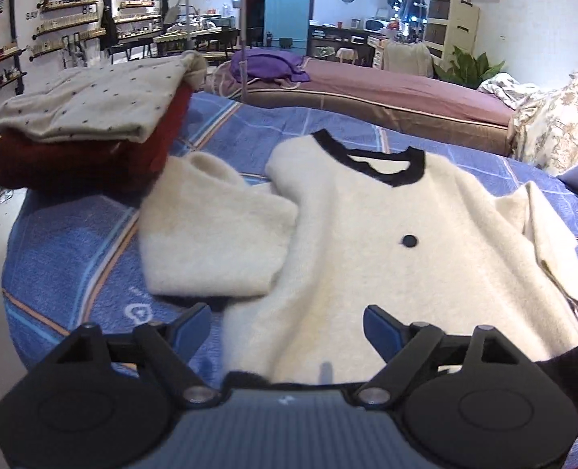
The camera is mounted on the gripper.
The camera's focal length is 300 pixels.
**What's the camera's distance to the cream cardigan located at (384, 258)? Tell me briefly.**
Approximately 31.3 cm.

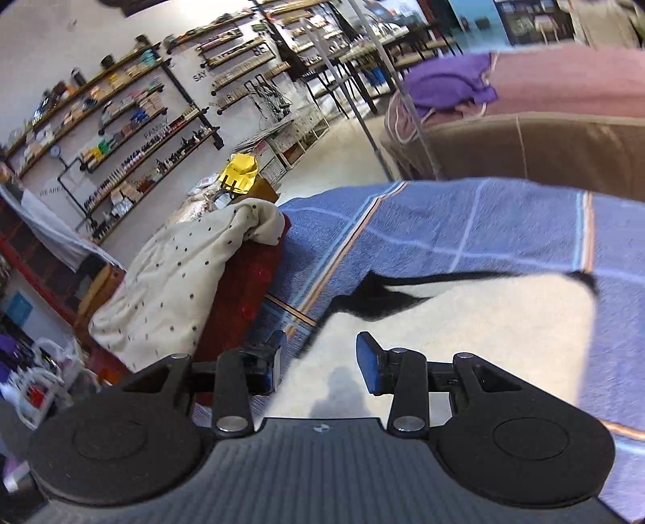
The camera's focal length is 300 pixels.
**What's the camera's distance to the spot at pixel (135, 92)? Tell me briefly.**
Approximately 206.1 cm.

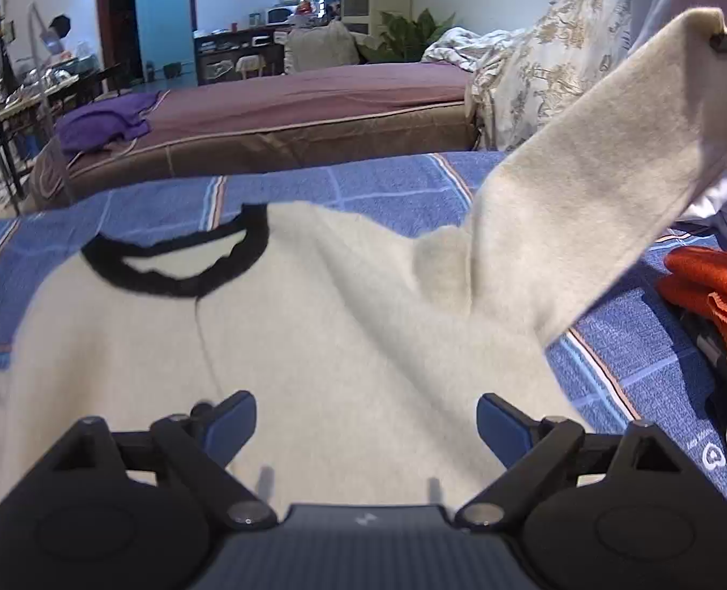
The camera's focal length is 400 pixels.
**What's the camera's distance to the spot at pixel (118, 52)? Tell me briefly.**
Approximately 432.7 cm.

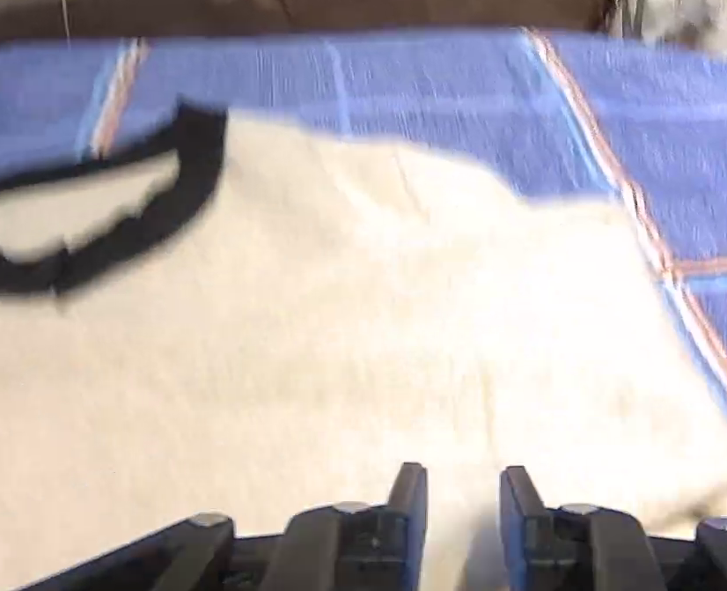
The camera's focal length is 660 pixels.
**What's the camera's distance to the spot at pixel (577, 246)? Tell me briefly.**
Approximately 26.4 cm.

